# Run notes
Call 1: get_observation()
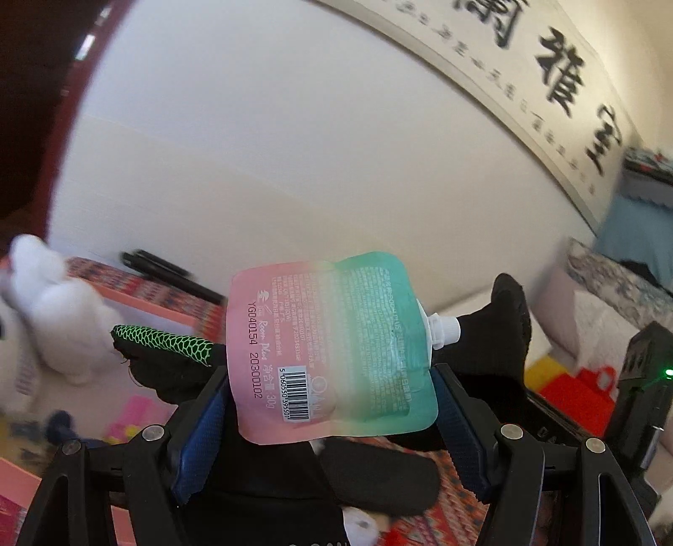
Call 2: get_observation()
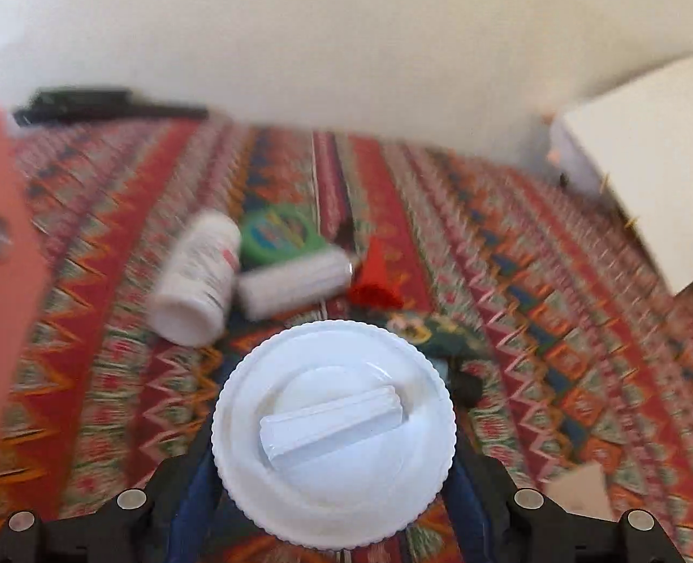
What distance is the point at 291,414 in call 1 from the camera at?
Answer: 90 mm
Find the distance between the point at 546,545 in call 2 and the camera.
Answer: 46 mm
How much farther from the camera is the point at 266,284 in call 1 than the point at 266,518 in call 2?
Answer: 38 mm
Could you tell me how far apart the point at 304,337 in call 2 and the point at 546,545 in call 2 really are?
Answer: 85 mm
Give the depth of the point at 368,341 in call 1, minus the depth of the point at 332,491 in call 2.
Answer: 21 mm
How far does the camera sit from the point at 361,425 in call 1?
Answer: 92 mm
